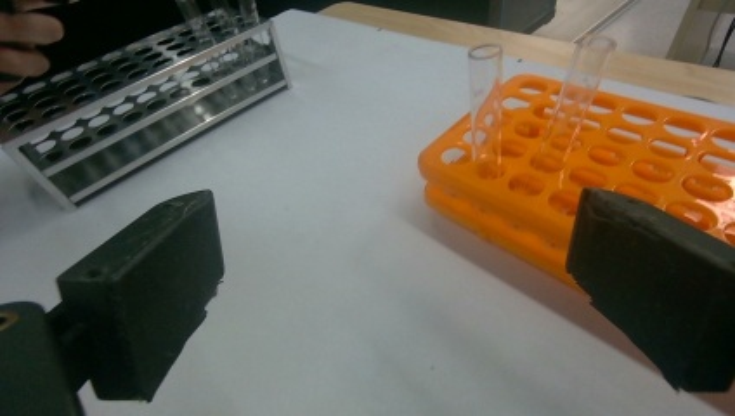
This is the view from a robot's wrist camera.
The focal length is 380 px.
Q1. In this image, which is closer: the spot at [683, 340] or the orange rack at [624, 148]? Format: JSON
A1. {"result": "spot at [683, 340]"}

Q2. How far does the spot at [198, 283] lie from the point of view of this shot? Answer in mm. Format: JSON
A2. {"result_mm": 81}

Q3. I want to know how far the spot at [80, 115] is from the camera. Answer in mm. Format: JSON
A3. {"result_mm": 295}

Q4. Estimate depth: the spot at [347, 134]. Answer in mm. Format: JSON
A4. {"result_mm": 343}

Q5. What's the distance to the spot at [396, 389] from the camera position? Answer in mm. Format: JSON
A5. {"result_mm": 185}

